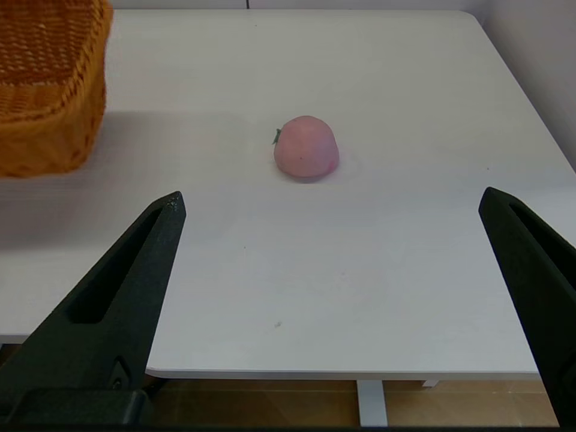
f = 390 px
Prompt: So how far away from us is the peach located at (305, 146) in this picture?
A) 0.18 meters B) 0.39 meters C) 0.83 meters D) 0.08 meters
Response: B

Prompt: Along the viewing direction, how far away is the spot at (197, 149)?
A) 0.45 meters B) 0.90 meters C) 0.22 meters
Response: A

Prompt: What distance is the spot at (189, 56) from the camera at?
A) 0.27 meters B) 0.58 meters C) 0.12 meters D) 1.28 meters
Response: B

Prompt: What's the distance to the spot at (123, 163) from the camera position?
A) 2.69 meters B) 0.80 meters C) 0.44 meters D) 1.47 meters
Response: C

Prompt: What is the depth value of the spot at (236, 219)?
A) 0.68 meters B) 0.38 meters
Response: B

